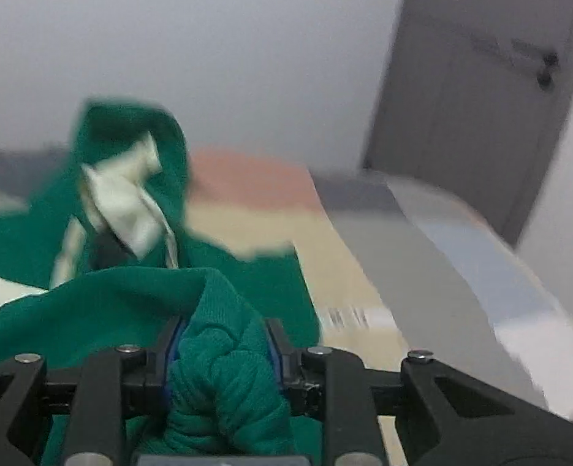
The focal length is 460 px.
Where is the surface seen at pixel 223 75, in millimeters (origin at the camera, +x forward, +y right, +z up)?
(1686, -232, 603)

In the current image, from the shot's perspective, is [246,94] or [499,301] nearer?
[499,301]

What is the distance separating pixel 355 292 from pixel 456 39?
4.113ft

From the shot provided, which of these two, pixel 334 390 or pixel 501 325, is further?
pixel 501 325

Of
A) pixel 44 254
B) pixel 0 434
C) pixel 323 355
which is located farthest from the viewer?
pixel 44 254

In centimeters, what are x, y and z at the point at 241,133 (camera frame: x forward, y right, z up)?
(182.9, -17.6, 40.1)

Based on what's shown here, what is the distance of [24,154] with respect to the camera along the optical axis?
2.396ft

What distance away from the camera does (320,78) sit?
1.830 m

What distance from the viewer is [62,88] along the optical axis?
4.892 feet

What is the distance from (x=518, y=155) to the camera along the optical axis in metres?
1.282

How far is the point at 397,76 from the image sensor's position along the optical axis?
1.784 metres

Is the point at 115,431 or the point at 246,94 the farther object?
the point at 246,94

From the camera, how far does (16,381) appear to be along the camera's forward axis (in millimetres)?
79

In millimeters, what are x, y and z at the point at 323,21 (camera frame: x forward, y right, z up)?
(1717, 167, 841)

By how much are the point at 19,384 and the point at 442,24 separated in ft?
5.835

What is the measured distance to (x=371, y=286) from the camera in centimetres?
65.8

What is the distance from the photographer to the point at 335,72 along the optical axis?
1838mm

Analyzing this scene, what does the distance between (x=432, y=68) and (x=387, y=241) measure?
3.622ft

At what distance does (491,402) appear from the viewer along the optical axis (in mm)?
83

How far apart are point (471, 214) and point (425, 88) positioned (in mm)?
833

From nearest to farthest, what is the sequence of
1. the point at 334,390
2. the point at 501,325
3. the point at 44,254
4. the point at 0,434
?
the point at 0,434
the point at 334,390
the point at 44,254
the point at 501,325

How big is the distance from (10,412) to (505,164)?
1.478 m

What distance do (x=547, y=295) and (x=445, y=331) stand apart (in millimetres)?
302
